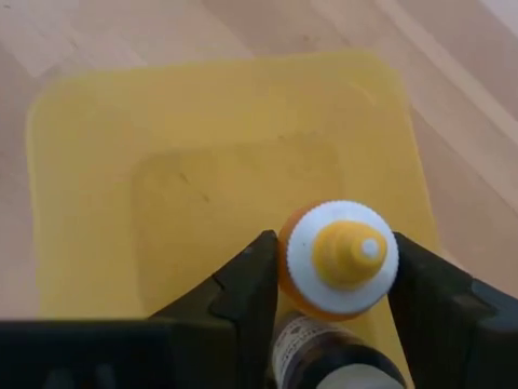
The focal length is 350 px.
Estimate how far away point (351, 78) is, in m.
0.20
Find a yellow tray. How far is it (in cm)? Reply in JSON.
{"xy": [181, 151], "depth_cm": 17.3}
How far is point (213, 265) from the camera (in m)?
0.17
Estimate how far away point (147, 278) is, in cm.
16.1
